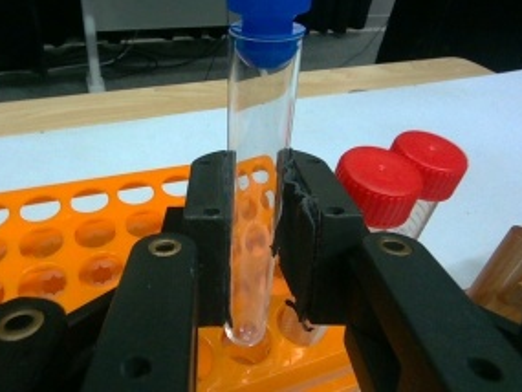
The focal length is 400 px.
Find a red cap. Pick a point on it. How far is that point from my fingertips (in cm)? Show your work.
Where the fingertips would meet: at (254, 195), depth: about 11.2 cm
Red cap: at (381, 178), depth: about 9.6 cm
Forward = object depth - fingertip depth = 9.6 - 11.2 = -1.6 cm
Right of the fingertips: about 2.9 cm
Down from the fingertips: about -0.5 cm
Straight-line distance = sqrt(forward^2 + right^2 + down^2) = sqrt((-1.6)^2 + 2.9^2 + (-0.5)^2) = 3.3 cm
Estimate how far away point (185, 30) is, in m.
2.137
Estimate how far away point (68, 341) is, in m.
0.062
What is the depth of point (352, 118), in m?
0.381
